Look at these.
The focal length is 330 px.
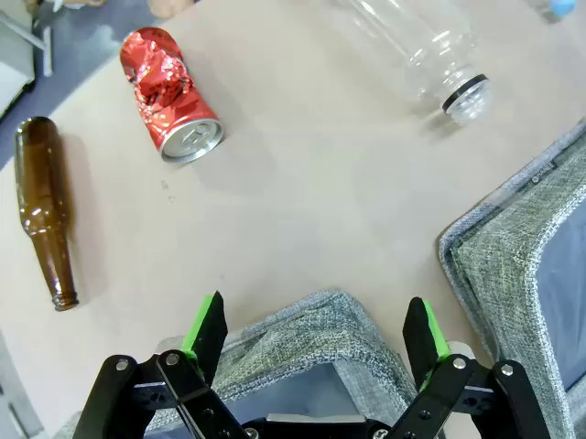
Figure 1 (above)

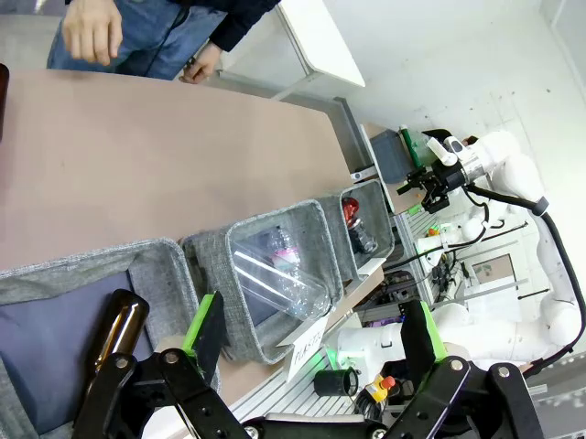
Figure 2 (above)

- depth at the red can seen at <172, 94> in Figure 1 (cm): 24.5
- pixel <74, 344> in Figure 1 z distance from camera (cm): 28.5
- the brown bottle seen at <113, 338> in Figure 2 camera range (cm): 38.3
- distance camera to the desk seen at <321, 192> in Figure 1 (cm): 26.2
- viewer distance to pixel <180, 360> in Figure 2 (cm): 9.5
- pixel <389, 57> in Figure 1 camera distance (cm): 26.5
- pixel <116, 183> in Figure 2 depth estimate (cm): 48.5
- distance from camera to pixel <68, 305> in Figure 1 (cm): 24.8
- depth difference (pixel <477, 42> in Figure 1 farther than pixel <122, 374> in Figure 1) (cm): 16.8
